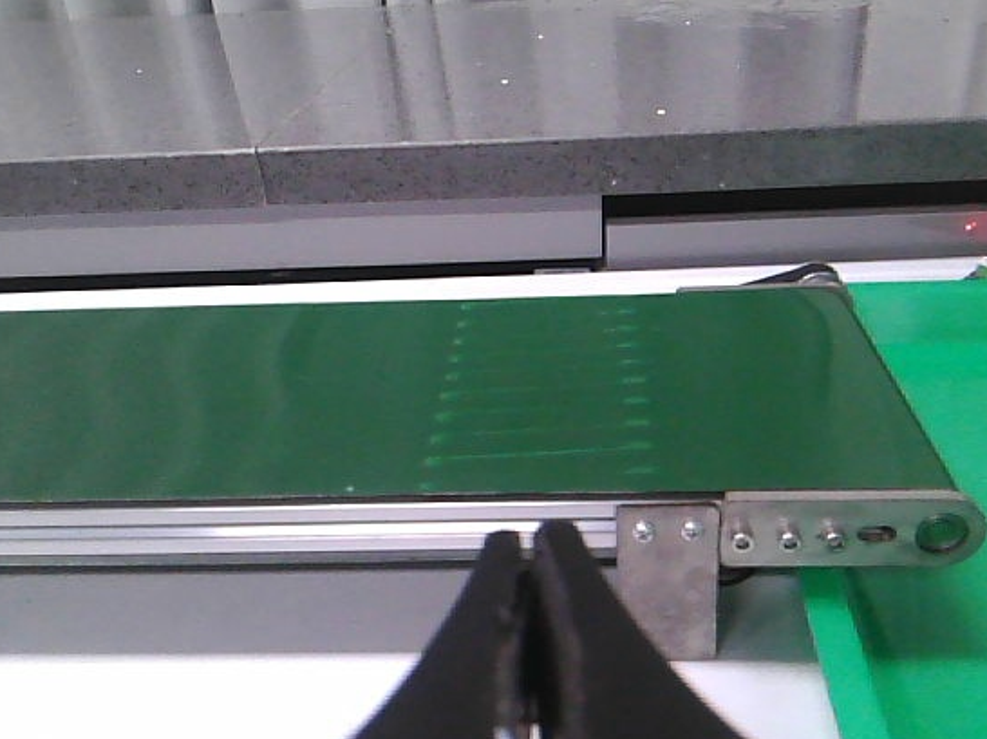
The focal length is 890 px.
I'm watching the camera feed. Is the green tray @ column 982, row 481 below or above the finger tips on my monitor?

above

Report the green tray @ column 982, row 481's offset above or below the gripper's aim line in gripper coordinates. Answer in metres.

down by 0.12 m

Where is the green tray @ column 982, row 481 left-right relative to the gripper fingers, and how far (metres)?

right by 0.19 m

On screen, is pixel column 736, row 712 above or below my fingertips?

below

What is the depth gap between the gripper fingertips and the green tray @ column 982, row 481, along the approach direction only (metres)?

about 0.25 m

